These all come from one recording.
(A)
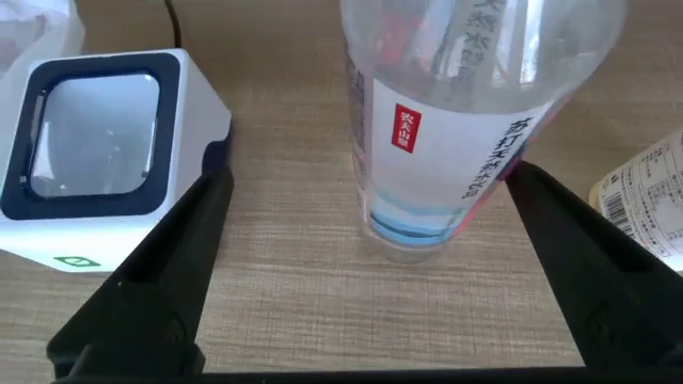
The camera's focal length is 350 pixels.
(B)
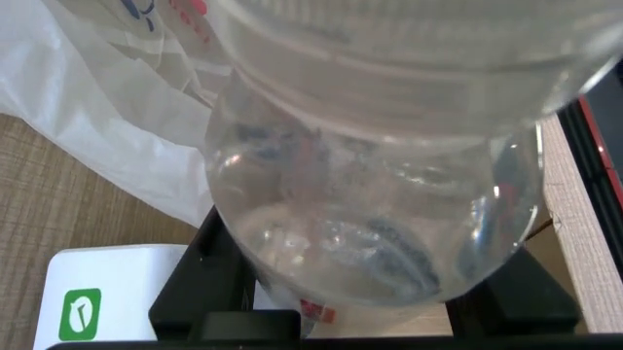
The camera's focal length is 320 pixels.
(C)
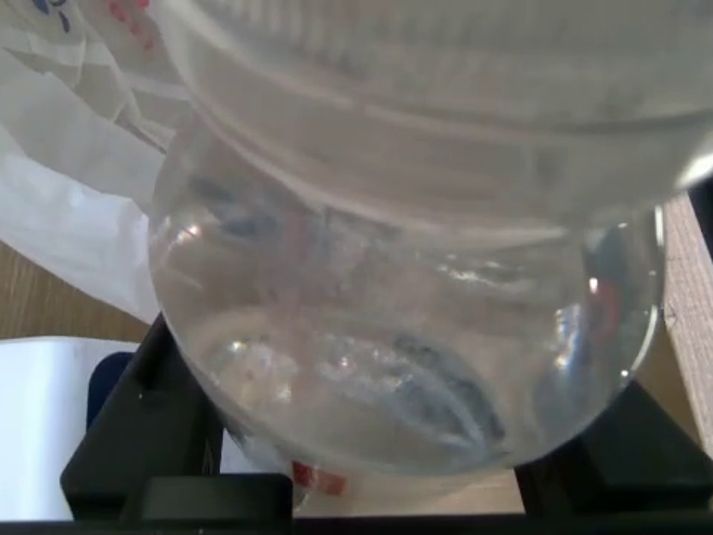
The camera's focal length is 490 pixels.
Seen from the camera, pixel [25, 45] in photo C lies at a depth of 7.6in.
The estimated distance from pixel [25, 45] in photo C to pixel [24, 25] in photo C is 0.4in.
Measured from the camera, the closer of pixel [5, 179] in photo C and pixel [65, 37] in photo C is pixel [5, 179] in photo C.
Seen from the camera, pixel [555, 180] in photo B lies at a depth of 10.7in.
